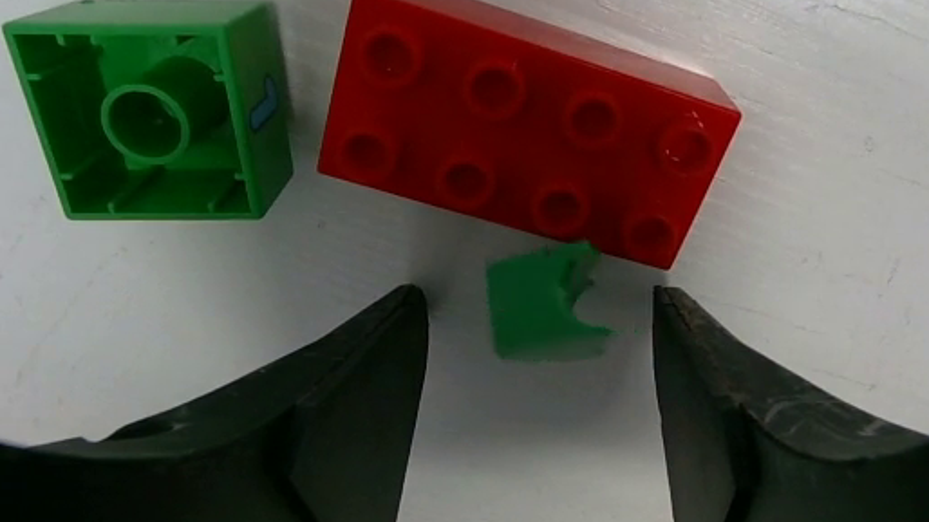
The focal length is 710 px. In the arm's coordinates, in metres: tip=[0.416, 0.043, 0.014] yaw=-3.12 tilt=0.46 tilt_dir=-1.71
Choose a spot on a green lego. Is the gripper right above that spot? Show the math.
Green lego: at (156, 98)
Where the gripper would land: (537, 301)
Error right in the image ≈ -0.061 m
Error up in the image ≈ 0.049 m
Image right, in the arm's axes = (cos(yaw), sin(yaw)) = (cos(-3.12), sin(-3.12)) = (-1.000, -0.022)
Image up, in the arm's axes = (-sin(yaw), cos(yaw)) = (0.022, -1.000)
Move = error right · image right + error up · image up = -0.061 · (-1.000, -0.022) + 0.049 · (0.022, -1.000) = (0.062, -0.048) m
New position = tip + move = (0.416, 0.043) + (0.062, -0.048) = (0.478, -0.005) m
Distance to move = √(0.062² + (-0.048)²) = 0.078 m
Lined up (within 0.02 m)? 0.078 ≥ 0.02, so no
